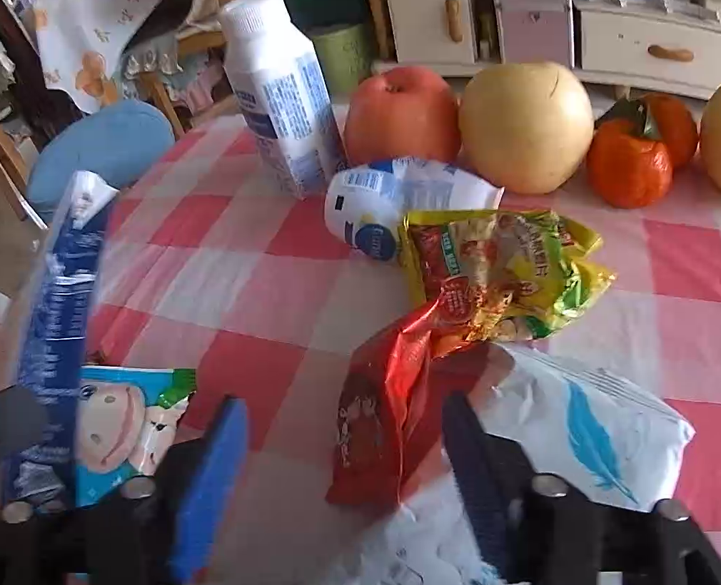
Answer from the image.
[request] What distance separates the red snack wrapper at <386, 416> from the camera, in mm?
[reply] 134
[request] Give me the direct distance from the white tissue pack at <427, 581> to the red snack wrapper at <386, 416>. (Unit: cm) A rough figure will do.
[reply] 6
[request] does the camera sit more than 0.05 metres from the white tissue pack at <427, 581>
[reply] Yes
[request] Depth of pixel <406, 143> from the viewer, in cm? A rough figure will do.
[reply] 24
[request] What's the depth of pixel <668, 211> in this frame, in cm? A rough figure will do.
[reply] 21
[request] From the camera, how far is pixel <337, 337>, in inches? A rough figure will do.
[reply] 8
